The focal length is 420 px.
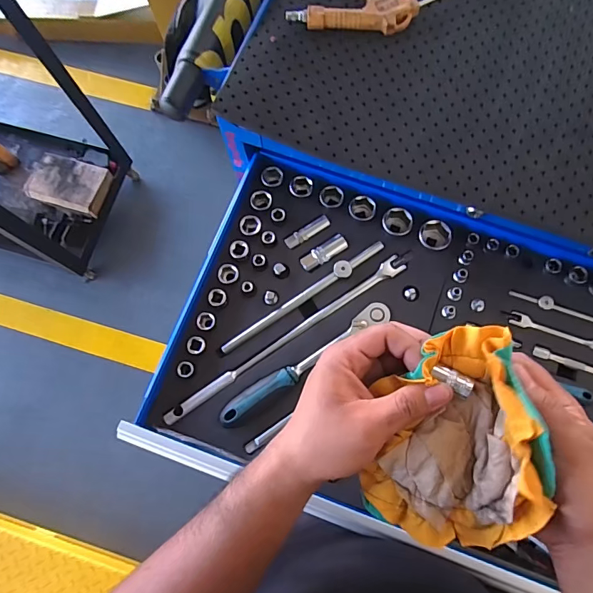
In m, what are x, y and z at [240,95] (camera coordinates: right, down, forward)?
(-0.066, -0.239, 0.529)

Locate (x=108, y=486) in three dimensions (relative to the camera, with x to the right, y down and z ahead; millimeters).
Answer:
(-630, 644, 1411)

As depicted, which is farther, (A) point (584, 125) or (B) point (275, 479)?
(A) point (584, 125)

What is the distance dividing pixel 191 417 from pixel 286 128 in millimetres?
366

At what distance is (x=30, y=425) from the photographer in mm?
1504

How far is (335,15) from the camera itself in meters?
0.555

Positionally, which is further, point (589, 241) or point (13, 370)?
point (13, 370)

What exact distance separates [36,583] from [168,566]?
1183 mm

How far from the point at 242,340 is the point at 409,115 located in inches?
13.55

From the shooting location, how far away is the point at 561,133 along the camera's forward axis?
501mm

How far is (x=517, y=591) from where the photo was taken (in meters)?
0.367

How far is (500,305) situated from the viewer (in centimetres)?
52.6

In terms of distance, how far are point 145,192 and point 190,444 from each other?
1.434 metres

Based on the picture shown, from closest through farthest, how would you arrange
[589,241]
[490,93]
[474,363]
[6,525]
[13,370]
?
[474,363] → [589,241] → [490,93] → [6,525] → [13,370]

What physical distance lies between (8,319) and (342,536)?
5.142 ft

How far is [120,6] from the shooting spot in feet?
6.258

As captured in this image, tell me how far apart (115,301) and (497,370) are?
1.594 meters

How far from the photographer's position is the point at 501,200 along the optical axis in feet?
1.578

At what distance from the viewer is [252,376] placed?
0.522 meters

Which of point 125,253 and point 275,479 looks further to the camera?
point 125,253

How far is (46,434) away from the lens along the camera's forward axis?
1.497 m

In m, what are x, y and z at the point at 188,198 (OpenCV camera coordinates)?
(-0.438, -0.397, 1.784)

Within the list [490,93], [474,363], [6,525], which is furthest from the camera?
[6,525]
